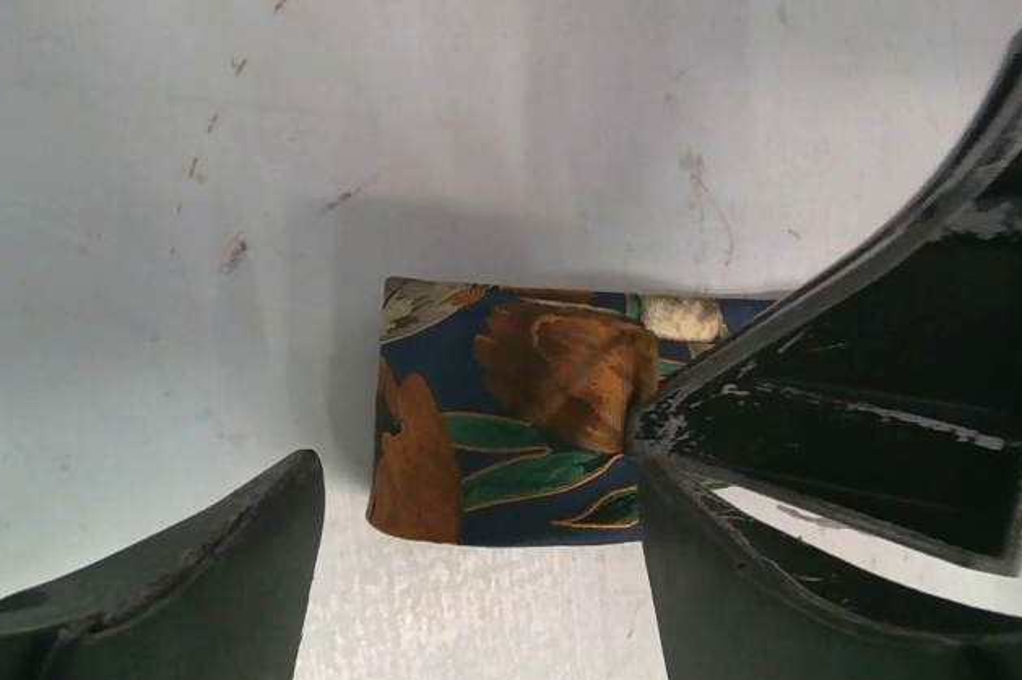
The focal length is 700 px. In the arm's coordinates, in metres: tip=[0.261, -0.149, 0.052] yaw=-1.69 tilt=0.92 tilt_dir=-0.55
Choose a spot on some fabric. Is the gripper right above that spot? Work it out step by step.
Fabric: pixel (522, 365)
Where the gripper would land: (468, 471)
Offset right in the image ≈ 0.012 m
Offset up in the image ≈ 0.023 m
Image right, in the arm's axes = (cos(yaw), sin(yaw)) = (cos(-1.69), sin(-1.69)) = (-0.119, -0.993)
Image up, in the arm's axes = (-sin(yaw), cos(yaw)) = (0.993, -0.119)
Move = offset right · image right + offset up · image up = 0.012 · (-0.119, -0.993) + 0.023 · (0.993, -0.119) = (0.021, -0.015) m
Target = tip + move = (0.261, -0.149) + (0.021, -0.015) = (0.282, -0.164) m
Length of the move = √(0.021² + (-0.015)²) = 0.026 m
Lined up (within 0.02 m)? 0.026 ≥ 0.02, so no
